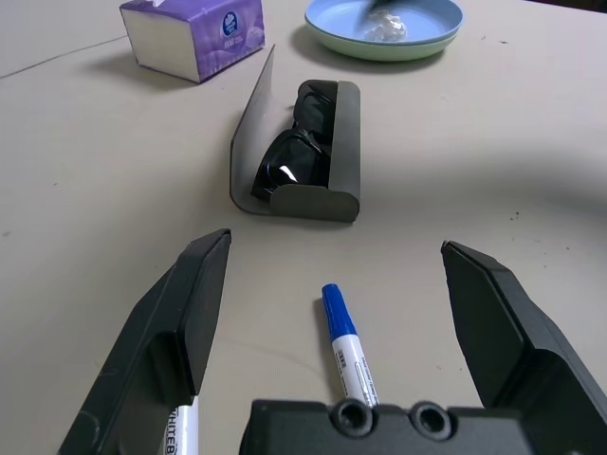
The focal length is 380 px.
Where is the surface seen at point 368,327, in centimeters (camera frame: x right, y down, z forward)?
(3.6, 5.4, 20.8)

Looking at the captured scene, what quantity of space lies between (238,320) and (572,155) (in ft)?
1.028

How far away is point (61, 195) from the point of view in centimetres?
27.2

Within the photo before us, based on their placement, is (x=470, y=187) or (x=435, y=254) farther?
(x=470, y=187)

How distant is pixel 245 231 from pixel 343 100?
147 millimetres

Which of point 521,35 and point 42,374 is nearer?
point 42,374

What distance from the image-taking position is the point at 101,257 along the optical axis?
9.28 inches

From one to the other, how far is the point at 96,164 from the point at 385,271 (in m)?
0.239

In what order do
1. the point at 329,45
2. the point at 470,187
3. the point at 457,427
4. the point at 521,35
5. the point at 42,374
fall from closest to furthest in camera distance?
the point at 457,427 < the point at 42,374 < the point at 470,187 < the point at 329,45 < the point at 521,35

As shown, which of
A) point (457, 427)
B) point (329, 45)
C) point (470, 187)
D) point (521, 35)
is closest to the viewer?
point (457, 427)

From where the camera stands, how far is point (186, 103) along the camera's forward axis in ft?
1.187

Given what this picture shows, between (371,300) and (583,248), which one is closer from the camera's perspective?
(371,300)

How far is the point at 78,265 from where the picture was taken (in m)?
0.231

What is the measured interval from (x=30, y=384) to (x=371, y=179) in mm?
246

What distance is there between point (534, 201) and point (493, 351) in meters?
0.237

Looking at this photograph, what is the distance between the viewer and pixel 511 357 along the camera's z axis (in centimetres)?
8.1

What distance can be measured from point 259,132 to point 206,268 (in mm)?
252

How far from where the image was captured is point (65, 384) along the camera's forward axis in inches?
7.20

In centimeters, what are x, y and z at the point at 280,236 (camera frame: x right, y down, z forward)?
(-1.6, 0.4, 25.2)

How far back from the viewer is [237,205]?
0.268 meters

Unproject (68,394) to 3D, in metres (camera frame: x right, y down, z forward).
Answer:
(-0.114, 0.080, 0.179)

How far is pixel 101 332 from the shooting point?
20.2 centimetres

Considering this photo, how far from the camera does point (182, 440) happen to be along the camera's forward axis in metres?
0.163
